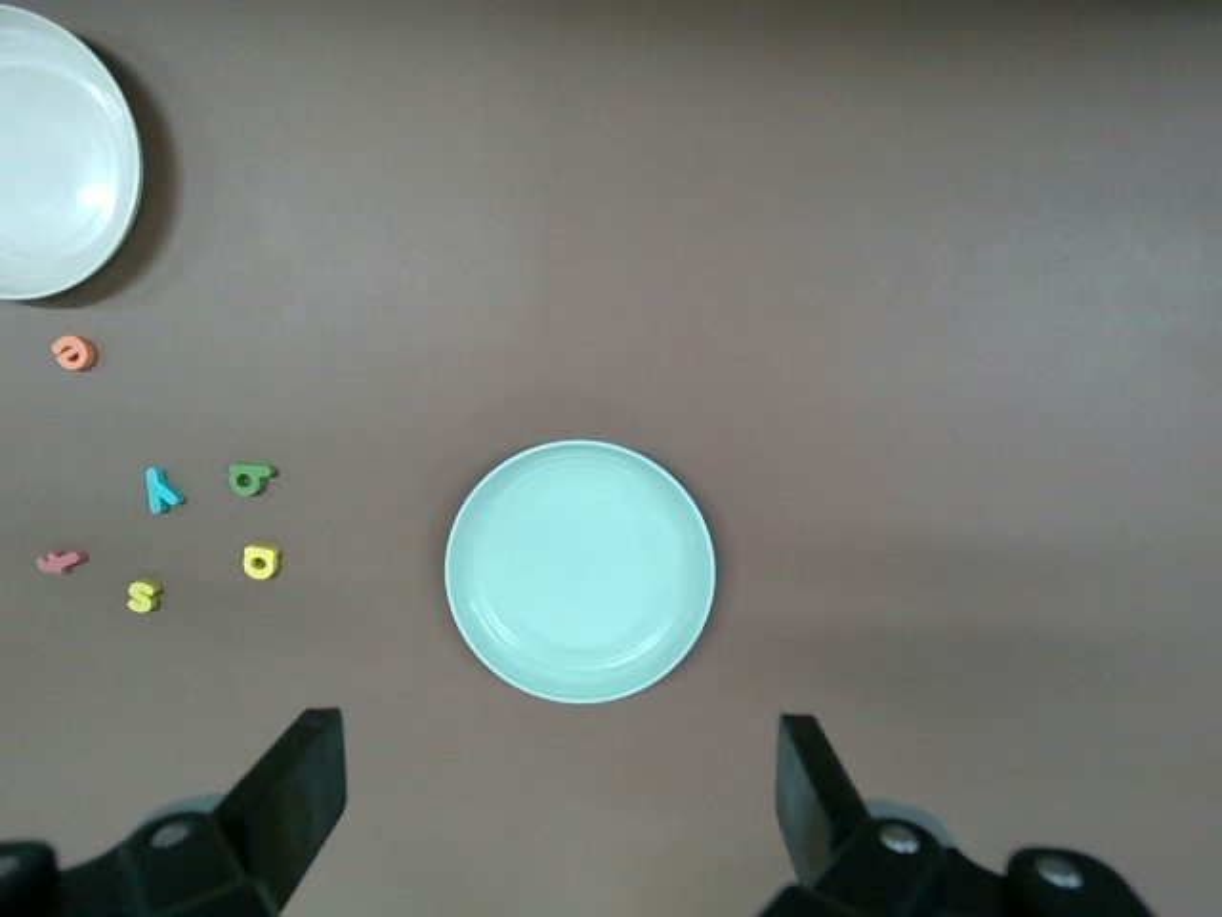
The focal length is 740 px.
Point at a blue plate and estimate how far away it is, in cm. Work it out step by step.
Location: (579, 554)
Endpoints: (445, 572), (715, 572)
Span in the image = 715 − 445 = 270 px
Physical span ≈ 19.8 cm
Distance = focal length × physical span / span in the image = 740 × 19.8 / 270 = 54.3 cm
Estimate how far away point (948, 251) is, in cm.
52.8
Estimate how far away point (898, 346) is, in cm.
53.7
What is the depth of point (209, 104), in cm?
53.5
